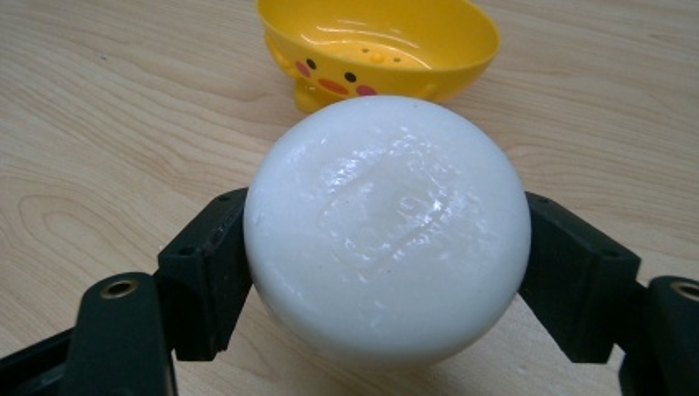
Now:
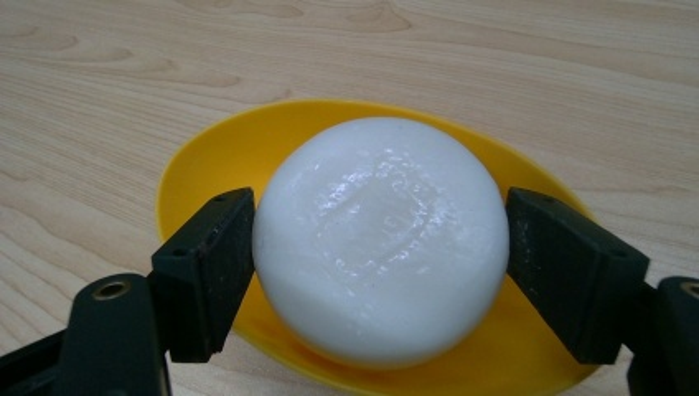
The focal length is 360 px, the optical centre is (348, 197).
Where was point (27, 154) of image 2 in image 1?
[128, 30]
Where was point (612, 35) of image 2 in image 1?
[541, 0]
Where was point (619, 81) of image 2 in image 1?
[541, 22]
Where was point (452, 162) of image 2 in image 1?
moved
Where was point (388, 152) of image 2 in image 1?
moved
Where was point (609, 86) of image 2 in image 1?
[534, 24]
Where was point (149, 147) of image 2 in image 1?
[220, 32]
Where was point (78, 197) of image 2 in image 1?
[166, 54]
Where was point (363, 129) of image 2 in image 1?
moved
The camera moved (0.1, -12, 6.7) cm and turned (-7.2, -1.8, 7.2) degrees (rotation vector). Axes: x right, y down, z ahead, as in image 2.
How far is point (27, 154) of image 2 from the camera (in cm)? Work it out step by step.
Same point in image 1: (128, 30)
Lens distortion: small
Without the rotation = (128, 30) rotated by (7.2, 1.8, -7.2) degrees = (107, 6)
Parallax in y = 6 - 154 = -148 px
Pixels from centre = 6 - 197 = -191 px
Depth = (focal length * move down - pixels from centre * move ahead) / parallax = (360 * (-12) - (-191) * 6.7) / (-148) = (-4320 - (-1279.7)) / (-148) = -3040.3 / (-148) = 20.5 cm
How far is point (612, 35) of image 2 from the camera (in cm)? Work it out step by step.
Same point in image 1: (541, 0)
Lens distortion: small
Without the rotation = (541, 0) rotated by (7.2, 1.8, -7.2) degrees = (541, -95)
Parallax in y = -95 - 35 = -130 px
Pixels from centre = -95 - 197 = -292 px
Depth = (focal length * move down - pixels from centre * move ahead) / parallax = (360 * (-12) - (-292) * 6.7) / (-130) = (-4320 - (-1956.4)) / (-130) = -2363.6 / (-130) = 18.2 cm
